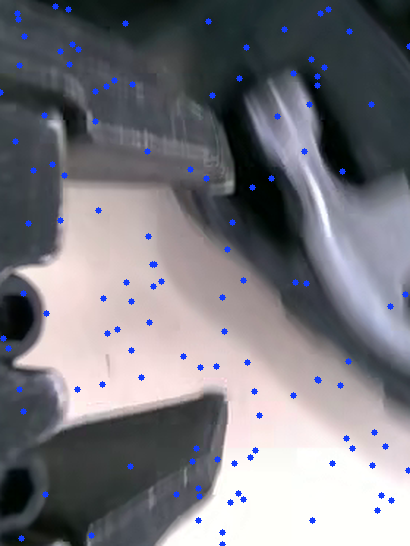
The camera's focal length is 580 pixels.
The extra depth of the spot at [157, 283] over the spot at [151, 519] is 82 mm.
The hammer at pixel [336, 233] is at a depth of 146 mm.
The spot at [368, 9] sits 152 mm from the camera.
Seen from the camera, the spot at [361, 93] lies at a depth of 150 mm.
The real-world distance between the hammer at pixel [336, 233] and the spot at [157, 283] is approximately 48 mm.
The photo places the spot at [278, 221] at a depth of 149 mm.
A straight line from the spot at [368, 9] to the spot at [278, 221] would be 63 mm long.
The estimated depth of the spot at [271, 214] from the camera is 148 mm.
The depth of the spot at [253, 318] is 166 mm.
